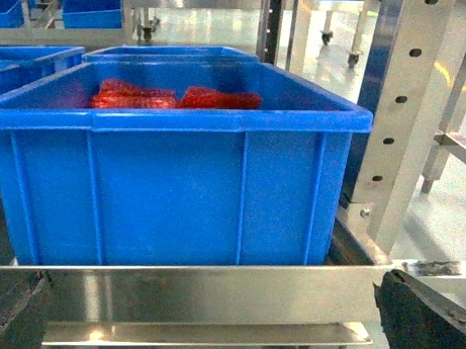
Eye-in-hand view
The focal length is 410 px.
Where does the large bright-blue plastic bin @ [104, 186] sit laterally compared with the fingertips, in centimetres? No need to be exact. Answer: left: 8
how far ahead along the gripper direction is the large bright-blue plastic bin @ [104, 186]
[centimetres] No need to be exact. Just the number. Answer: 24
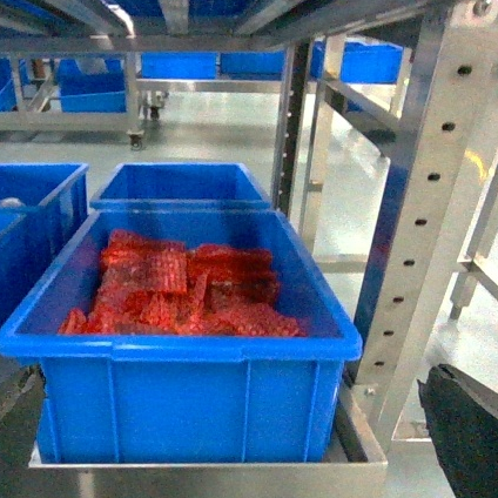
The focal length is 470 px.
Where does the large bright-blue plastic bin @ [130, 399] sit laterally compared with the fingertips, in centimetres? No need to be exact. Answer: left: 7
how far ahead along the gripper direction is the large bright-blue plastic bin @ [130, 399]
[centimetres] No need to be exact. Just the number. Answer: 26
